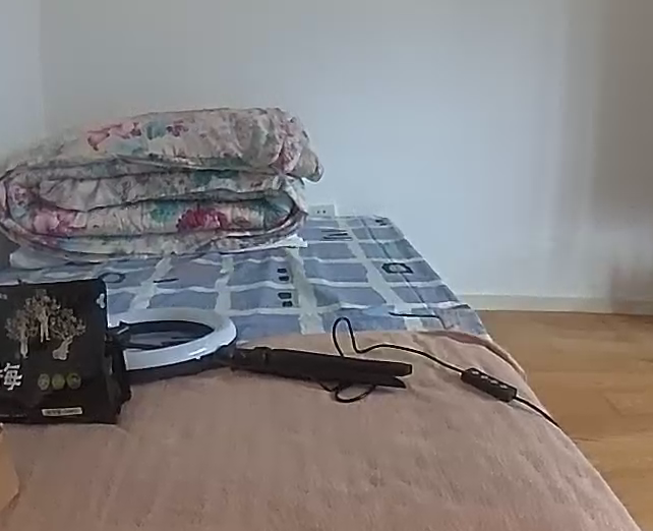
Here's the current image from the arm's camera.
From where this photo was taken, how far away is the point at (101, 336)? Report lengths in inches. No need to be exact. The z-distance from the camera to the point at (101, 336) is 24 in.
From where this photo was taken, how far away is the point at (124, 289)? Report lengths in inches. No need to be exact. The z-distance from the camera to the point at (124, 289) is 45 in.
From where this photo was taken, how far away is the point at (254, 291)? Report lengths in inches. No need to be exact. The z-distance from the camera to the point at (254, 291) is 44 in.
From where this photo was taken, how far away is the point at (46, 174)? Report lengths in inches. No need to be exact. The z-distance from the camera to the point at (46, 174) is 52 in.
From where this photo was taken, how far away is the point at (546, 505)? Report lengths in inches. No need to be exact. The z-distance from the camera to the point at (546, 505) is 19 in.
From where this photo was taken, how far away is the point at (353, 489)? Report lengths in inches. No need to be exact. The z-distance from the camera to the point at (353, 489) is 20 in.
